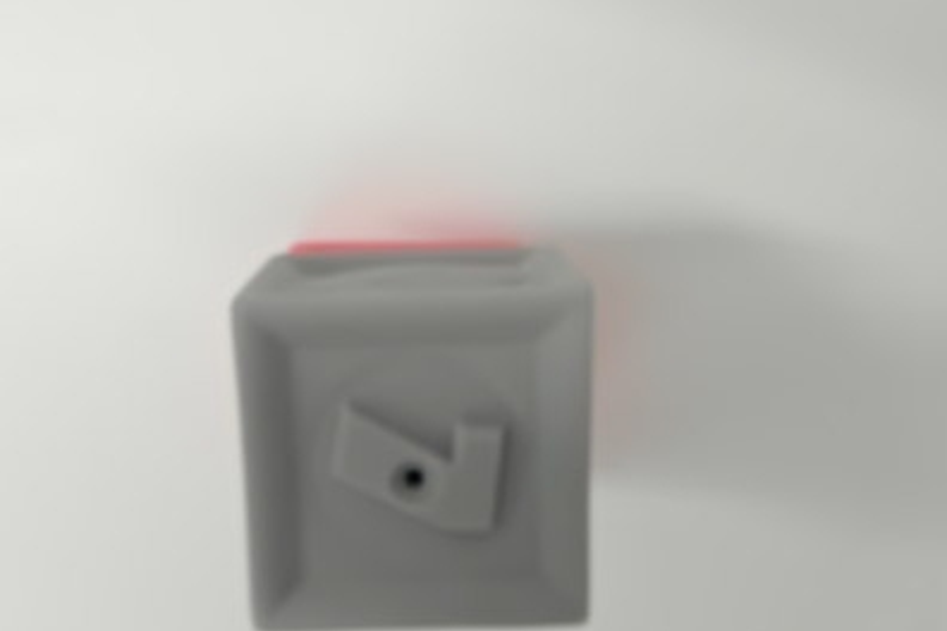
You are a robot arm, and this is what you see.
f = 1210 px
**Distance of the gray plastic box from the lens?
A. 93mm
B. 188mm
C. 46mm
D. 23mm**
B

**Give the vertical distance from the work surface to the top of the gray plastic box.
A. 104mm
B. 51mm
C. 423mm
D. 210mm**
A

